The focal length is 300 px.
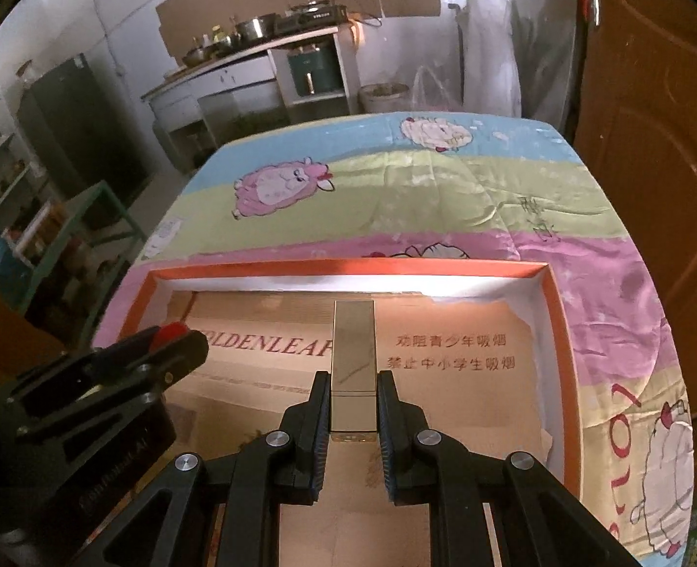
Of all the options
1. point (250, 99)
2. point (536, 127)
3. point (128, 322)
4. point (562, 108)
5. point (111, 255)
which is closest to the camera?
point (128, 322)

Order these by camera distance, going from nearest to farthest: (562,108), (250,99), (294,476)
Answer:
(294,476) < (562,108) < (250,99)

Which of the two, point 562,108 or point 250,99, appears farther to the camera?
point 250,99

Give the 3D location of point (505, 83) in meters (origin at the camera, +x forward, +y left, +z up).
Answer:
(0.852, -0.587, 0.776)

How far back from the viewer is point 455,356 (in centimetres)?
15.8

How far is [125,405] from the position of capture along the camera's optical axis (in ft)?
0.240

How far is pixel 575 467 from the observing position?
86 millimetres

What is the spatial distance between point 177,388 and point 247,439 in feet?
0.227

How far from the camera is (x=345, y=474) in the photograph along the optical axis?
0.131 metres

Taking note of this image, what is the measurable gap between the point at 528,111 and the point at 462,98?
309mm

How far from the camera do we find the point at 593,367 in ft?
0.446

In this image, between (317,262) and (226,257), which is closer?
(317,262)

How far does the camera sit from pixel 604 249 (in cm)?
18.5

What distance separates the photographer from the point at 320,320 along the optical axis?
0.626 feet

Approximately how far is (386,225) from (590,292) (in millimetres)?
168

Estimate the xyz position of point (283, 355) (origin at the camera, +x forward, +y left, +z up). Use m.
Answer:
(0.180, 0.041, -0.044)

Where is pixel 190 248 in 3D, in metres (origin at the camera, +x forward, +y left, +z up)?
(0.279, 0.162, 0.038)

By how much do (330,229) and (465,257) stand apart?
0.111 meters

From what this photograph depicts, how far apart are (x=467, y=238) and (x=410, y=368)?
11.5cm

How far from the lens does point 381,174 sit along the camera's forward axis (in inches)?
11.18

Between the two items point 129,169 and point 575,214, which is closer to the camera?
point 575,214

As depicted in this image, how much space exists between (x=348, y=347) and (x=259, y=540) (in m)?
0.083

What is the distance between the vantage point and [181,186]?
71.93 inches
